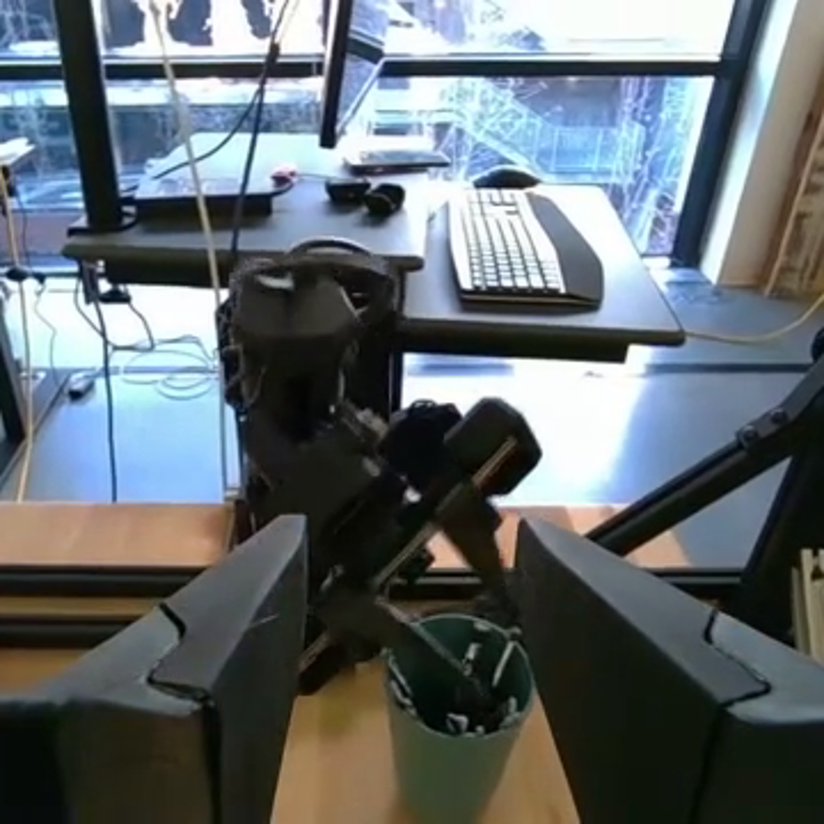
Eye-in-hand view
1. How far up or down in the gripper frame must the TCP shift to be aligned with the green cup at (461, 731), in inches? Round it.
9 inches down
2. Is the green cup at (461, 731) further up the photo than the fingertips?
no
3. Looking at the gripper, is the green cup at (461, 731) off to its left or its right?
right
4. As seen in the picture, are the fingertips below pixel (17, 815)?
no
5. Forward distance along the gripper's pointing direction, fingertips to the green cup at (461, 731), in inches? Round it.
8 inches
